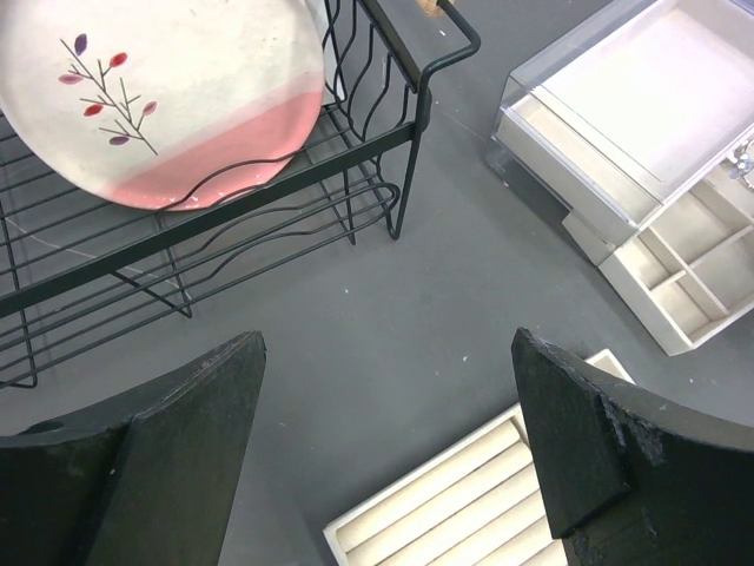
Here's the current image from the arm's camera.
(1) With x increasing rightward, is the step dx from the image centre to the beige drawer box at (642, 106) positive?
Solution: yes
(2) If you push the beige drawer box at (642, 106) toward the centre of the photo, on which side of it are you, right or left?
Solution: right
